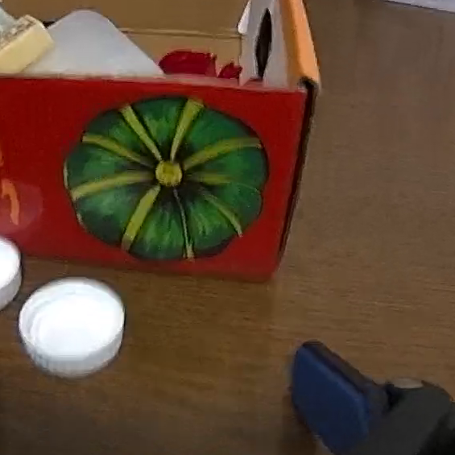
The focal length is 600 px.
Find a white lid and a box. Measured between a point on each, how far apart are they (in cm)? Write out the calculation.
White lid: at (70, 324), depth ≈ 16.7 cm
Box: at (178, 175), depth ≈ 17.0 cm
Difference in the image plane ≈ 5.2 cm
Depth difference = 17.0 - 16.7 = 0.3 cm
Total distance = sqrt(difference in the image plane^2 + depth difference^2) = sqrt(5.2^2 + 0.3^2) = 5.2 cm
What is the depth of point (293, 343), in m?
0.172
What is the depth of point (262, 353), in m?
0.170
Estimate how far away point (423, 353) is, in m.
0.167
